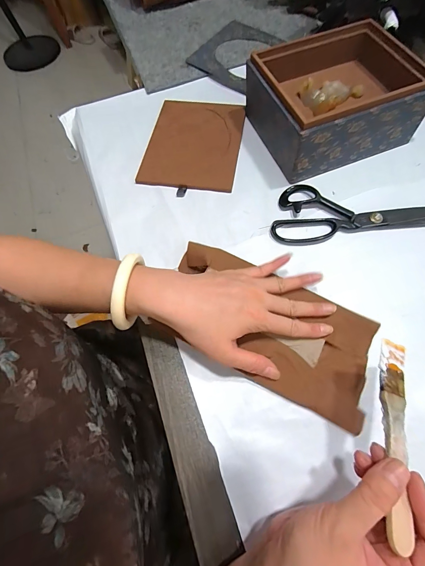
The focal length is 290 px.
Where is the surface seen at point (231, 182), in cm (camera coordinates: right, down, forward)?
(3.2, -15.9, 45.1)

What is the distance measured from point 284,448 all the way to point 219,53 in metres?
0.68

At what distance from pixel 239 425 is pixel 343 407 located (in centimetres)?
11.2

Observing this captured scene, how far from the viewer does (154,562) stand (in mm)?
312

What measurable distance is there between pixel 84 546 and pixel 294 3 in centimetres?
89.8

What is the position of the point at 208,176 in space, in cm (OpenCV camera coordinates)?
(-0.5, -17.1, 45.7)

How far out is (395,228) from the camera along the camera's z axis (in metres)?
0.39

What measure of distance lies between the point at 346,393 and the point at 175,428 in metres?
0.19

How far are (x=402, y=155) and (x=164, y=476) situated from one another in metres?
0.56

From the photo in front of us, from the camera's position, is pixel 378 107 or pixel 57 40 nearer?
pixel 378 107

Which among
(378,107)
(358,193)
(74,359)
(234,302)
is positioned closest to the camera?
(74,359)

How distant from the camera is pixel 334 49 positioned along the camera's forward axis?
422 millimetres

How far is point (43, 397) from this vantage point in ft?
0.70

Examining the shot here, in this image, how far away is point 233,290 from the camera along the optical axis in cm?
30.9

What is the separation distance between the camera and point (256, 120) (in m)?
0.45

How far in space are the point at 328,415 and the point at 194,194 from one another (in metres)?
0.34

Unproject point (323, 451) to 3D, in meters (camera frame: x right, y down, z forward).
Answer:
(0.114, 0.170, 0.305)

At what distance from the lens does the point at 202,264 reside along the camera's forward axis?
37.2 centimetres

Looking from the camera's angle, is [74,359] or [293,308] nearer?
[74,359]

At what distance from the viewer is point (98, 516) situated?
0.663 feet

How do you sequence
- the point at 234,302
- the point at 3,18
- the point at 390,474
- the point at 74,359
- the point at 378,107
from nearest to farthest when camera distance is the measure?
the point at 390,474 < the point at 74,359 < the point at 234,302 < the point at 378,107 < the point at 3,18

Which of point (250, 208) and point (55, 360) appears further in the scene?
point (250, 208)

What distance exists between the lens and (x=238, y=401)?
13.10 inches
